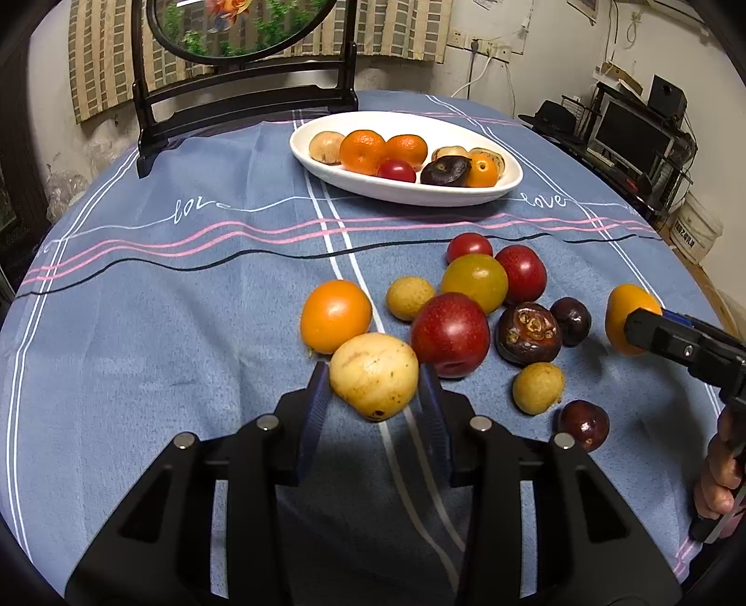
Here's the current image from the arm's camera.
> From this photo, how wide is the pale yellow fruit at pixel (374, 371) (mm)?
37 millimeters
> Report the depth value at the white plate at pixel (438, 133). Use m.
0.348 meters
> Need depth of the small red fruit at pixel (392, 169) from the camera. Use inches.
8.7 inches
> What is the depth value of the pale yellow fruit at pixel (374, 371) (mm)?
110 millimeters
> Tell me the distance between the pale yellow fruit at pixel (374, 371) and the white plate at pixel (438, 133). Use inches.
14.2 inches
